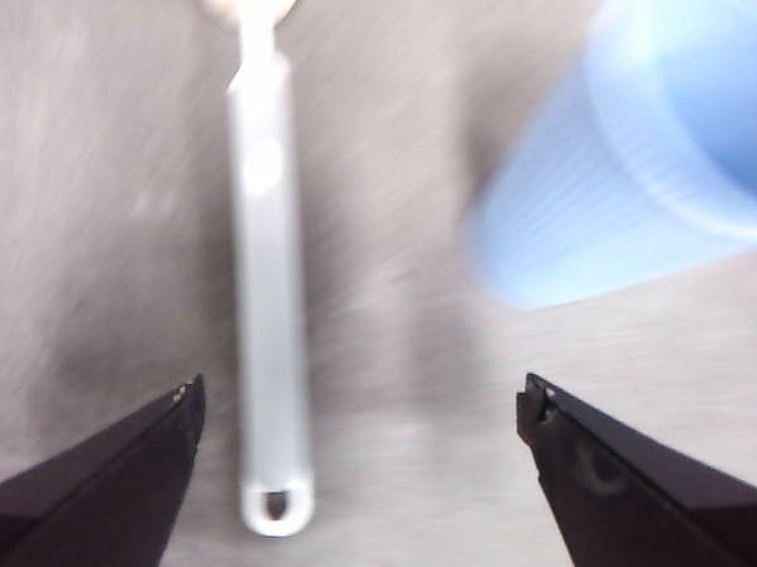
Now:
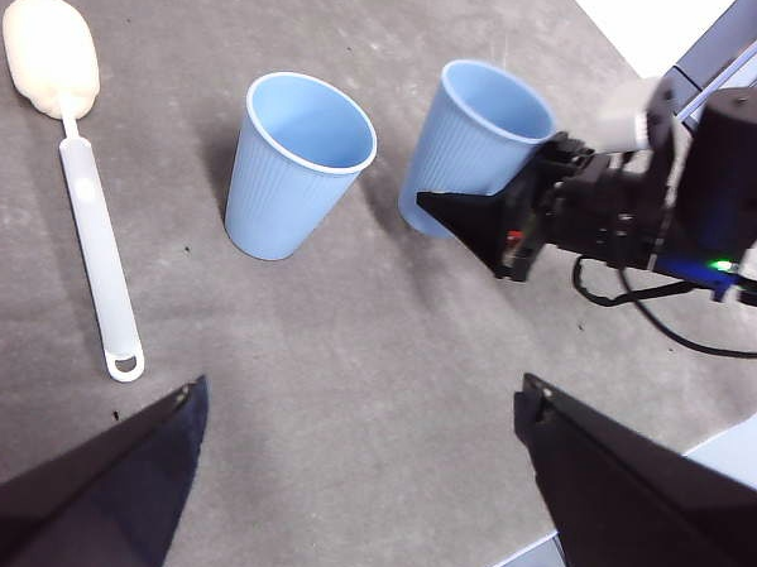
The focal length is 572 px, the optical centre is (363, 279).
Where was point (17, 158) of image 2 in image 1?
[171, 90]
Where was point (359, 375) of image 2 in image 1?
hidden
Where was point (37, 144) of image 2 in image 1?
[204, 66]
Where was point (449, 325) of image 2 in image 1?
out of view
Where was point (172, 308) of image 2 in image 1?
[367, 392]
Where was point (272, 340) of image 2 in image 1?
[522, 472]
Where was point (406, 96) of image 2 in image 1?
out of view
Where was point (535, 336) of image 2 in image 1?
out of view
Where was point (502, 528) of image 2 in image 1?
out of view
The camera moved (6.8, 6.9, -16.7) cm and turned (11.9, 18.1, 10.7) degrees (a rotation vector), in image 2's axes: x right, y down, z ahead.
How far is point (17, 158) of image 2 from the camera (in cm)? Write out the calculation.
Same point in image 1: (171, 90)
Lens distortion: small
Without the rotation = (171, 90) rotated by (-11.9, -18.1, -10.7) degrees = (-75, 255)
Disparity in y = 255 − 158 = 97 px
Pixels from centre = 255 − 279 = -24 px
Depth = (focal length × move down − pixels from centre × move ahead) ÷ disparity = (572 × 6.9 − (-24) × (-16.7)) ÷ 97 = (3946.8 − 400.8) ÷ 97 = 3546 ÷ 97 = 36.6 cm
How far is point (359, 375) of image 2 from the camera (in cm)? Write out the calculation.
Same point in image 1: hidden, so can't triangulate
Estimated depth ≈ 38.4 cm
